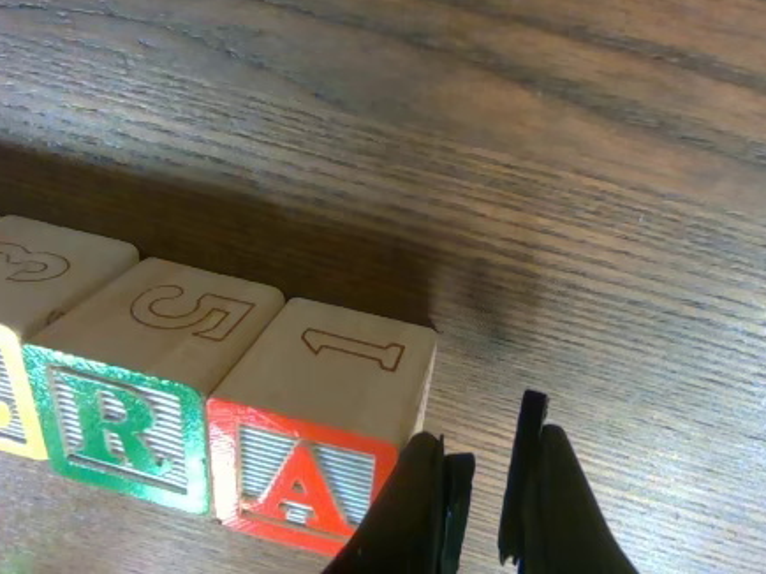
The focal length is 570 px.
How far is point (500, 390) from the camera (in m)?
0.112
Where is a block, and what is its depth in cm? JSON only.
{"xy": [129, 361], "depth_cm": 8.7}
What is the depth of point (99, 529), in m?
0.159
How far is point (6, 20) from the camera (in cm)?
9.5
